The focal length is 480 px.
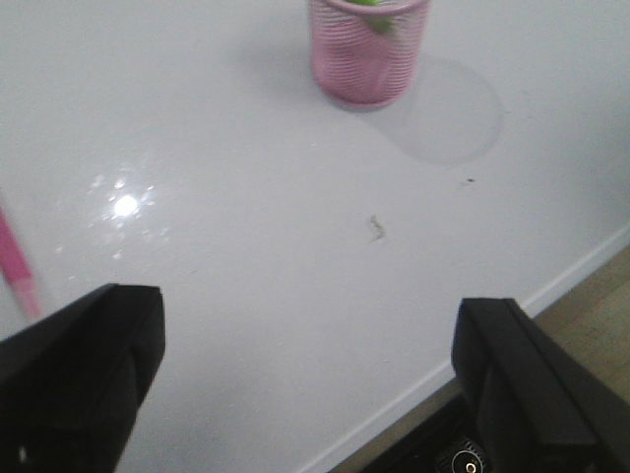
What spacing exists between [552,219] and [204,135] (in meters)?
0.25

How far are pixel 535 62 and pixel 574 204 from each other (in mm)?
117

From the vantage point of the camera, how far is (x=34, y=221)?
331mm

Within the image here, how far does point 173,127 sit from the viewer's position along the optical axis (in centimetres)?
35.6

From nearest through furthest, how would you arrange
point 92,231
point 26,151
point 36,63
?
point 92,231
point 26,151
point 36,63

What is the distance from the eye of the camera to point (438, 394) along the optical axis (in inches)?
11.26

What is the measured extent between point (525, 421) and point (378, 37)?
0.838 ft

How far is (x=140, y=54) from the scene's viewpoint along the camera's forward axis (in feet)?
1.25

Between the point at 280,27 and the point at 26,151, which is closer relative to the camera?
the point at 26,151

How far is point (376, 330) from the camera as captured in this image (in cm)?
30.1

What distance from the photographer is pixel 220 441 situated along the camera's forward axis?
280 millimetres

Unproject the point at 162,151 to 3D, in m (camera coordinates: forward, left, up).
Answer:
(0.349, 0.110, 0.046)

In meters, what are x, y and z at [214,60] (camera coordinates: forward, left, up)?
(0.378, 0.079, 0.120)

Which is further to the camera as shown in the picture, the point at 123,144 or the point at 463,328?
the point at 123,144

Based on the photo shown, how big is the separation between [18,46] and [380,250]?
1.070 ft

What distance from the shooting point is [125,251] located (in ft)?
1.06

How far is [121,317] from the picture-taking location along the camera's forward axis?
9.4 cm

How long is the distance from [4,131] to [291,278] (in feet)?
0.79

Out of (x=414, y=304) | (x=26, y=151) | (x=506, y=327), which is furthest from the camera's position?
(x=26, y=151)

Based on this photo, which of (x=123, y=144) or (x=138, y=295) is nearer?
(x=138, y=295)

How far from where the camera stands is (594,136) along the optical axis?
34.8 centimetres

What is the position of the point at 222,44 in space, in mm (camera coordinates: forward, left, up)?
(383, 73, 134)

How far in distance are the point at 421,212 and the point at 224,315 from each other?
0.483ft
